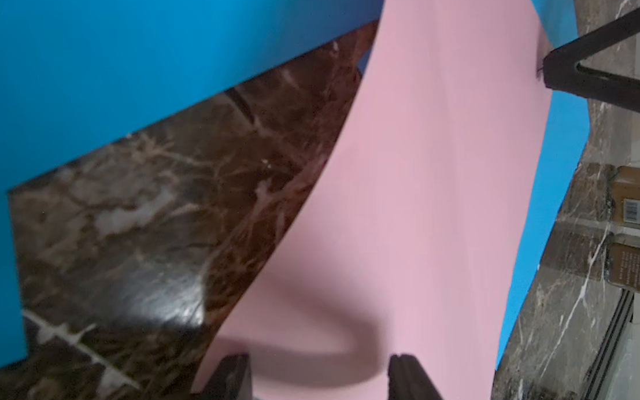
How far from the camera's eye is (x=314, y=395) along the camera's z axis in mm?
123

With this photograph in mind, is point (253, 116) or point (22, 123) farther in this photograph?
point (253, 116)

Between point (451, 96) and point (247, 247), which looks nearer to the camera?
point (247, 247)

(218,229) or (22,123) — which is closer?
(22,123)

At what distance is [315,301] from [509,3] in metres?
0.154

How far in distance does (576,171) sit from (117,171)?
31.0 centimetres

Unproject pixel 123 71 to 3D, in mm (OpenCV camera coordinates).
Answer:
(-38, -23, 72)

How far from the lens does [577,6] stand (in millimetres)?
242

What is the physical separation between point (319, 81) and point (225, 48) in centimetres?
3.0

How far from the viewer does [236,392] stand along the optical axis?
0.284 ft

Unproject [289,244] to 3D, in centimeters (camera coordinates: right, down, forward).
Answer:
(-0.8, 1.1, 10.7)

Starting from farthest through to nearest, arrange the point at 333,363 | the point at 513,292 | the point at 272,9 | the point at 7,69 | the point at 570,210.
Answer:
1. the point at 570,210
2. the point at 513,292
3. the point at 333,363
4. the point at 272,9
5. the point at 7,69

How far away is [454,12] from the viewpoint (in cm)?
13.8

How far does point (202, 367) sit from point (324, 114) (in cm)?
6.7

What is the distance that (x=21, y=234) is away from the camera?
6.7 cm

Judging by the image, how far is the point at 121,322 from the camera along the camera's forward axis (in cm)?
8.2

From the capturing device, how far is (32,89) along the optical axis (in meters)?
0.063

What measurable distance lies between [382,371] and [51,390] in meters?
0.099

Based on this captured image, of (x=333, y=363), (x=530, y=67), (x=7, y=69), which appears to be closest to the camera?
(x=7, y=69)

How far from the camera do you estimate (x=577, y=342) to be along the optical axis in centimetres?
35.3

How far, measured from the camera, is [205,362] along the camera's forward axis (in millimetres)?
97

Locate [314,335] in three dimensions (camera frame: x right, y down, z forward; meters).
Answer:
(-0.002, 0.036, 0.117)
